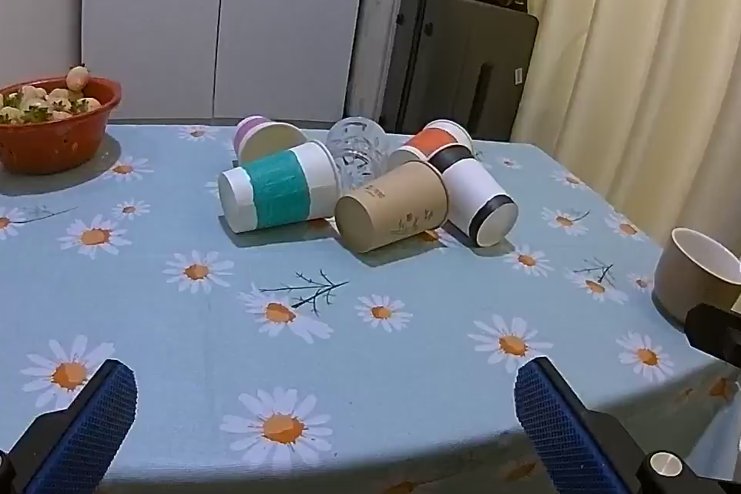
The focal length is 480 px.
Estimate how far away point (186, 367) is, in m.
0.28
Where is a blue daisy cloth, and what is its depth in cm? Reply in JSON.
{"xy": [250, 334], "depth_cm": 31.1}
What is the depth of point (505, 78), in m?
1.33
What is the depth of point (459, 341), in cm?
33.0
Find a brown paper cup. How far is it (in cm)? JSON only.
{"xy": [393, 206], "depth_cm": 39.4}
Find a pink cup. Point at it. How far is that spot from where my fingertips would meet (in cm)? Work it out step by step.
Where the fingertips would meet: pixel (327, 355), depth ≈ 13.1 cm
Pink cup: pixel (267, 137), depth ≈ 45.3 cm
Ahead = object depth − fingertip depth = 45.3 − 13.1 = 32.2 cm
Right of the fingertips ≈ -5.9 cm
Down from the fingertips ≈ -12.5 cm
Distance = √(ahead² + right² + down²) = √(32.2² + (-5.9)² + (-12.5)²) = 35.0 cm
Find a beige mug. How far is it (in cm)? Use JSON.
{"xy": [701, 280], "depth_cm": 33.5}
